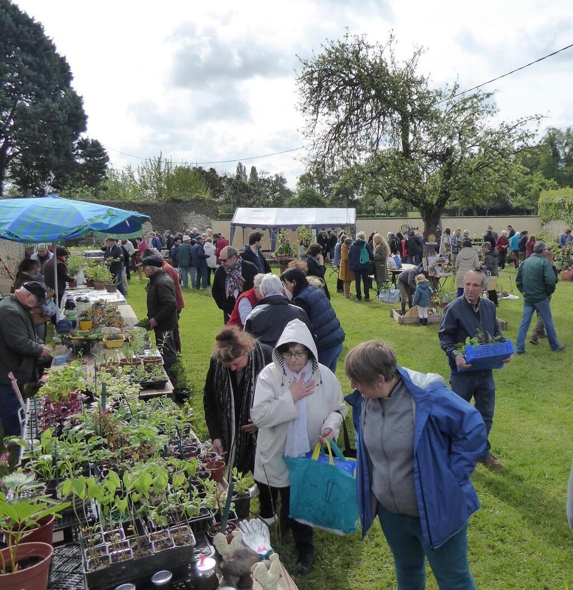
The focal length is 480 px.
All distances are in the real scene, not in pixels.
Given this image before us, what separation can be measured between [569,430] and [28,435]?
16.5 ft

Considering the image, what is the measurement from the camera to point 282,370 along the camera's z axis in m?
2.84

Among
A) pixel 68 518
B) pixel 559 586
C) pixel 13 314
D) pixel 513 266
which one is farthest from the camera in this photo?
pixel 513 266

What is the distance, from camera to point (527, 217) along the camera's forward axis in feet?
91.5

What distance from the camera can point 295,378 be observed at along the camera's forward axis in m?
2.85

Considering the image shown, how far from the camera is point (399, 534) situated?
7.32 feet

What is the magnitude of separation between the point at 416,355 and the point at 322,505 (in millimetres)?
5472

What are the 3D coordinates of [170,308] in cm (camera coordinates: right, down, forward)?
(-146, 17, 601)

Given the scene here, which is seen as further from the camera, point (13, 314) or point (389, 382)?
point (13, 314)

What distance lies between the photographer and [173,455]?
9.78 ft

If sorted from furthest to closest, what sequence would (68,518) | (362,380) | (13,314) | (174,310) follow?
(174,310) > (13,314) > (68,518) > (362,380)

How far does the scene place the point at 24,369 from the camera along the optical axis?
173 inches

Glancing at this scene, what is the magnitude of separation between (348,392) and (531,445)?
7.11ft

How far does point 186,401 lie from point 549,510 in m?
3.58

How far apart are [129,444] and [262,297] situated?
1916 mm

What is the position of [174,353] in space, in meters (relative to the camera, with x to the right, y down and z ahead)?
(-1.50, 0.78, 6.39)

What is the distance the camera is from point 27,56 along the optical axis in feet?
94.2

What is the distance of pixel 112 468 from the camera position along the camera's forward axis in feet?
9.14

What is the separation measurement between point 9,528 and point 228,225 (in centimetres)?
2789

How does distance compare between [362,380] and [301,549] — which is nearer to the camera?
[362,380]

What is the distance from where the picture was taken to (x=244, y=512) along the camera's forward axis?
8.92 feet

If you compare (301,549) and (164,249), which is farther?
(164,249)

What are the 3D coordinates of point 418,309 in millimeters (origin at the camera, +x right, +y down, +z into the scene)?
(2716, 304, 9781)
